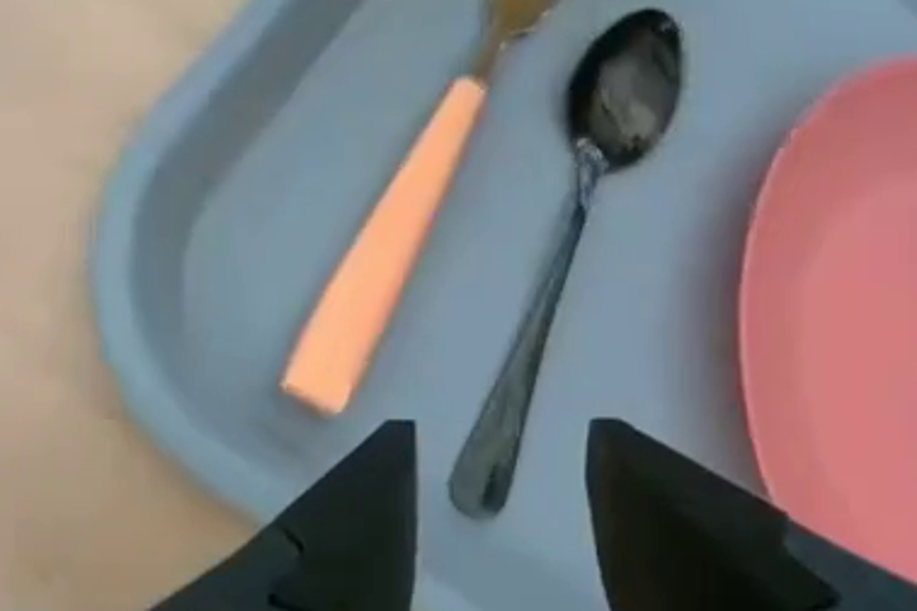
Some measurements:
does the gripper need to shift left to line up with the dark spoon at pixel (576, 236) no
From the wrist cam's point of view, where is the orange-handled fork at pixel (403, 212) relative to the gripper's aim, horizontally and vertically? Move the gripper 0.8 inches to the left and 0.4 inches up.
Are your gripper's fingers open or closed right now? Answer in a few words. Open, with a gap between them
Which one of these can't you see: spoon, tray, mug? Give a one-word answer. Mug
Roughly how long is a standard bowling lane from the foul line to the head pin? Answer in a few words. About 18 metres (60 feet)
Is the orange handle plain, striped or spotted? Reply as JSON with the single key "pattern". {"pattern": "plain"}
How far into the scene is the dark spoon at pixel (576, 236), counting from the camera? I'd estimate 9.9 inches.
